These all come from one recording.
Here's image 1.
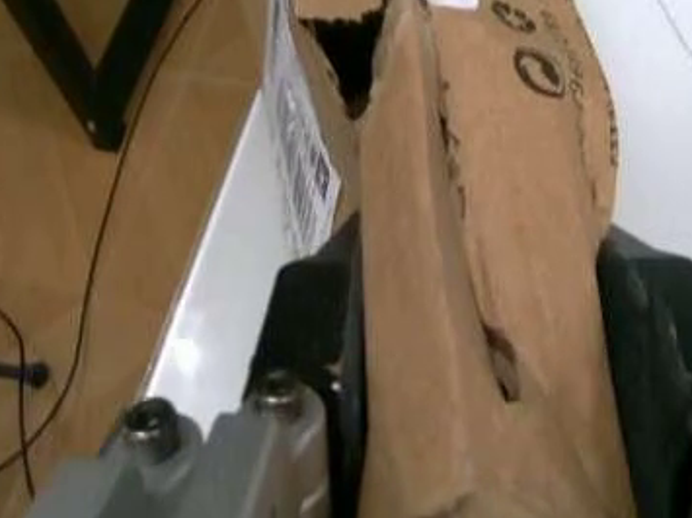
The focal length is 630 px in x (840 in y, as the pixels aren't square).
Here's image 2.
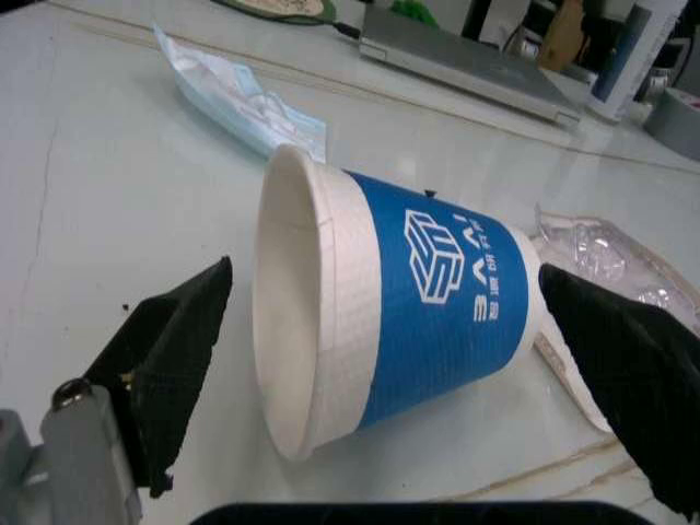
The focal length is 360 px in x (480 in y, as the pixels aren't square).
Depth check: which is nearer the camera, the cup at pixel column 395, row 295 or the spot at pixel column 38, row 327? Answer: The cup at pixel column 395, row 295 sits closer.
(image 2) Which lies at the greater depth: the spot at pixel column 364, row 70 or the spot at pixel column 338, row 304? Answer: The spot at pixel column 364, row 70 is the more distant one.
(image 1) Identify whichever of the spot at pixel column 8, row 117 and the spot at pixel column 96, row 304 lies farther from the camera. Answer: The spot at pixel column 8, row 117, I'd say.
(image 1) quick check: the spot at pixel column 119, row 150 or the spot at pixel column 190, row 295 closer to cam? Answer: the spot at pixel column 190, row 295
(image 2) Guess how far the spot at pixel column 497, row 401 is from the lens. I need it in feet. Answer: I'd say 0.6 feet.
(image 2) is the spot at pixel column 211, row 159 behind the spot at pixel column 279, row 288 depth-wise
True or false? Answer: True.
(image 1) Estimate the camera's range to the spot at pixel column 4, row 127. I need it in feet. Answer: About 4.5 feet.
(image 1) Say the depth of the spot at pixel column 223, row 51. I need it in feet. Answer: Its depth is about 4.4 feet.
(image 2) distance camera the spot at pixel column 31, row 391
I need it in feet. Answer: 0.4 feet or so.
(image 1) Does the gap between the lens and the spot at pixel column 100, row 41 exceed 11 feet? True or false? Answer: False.
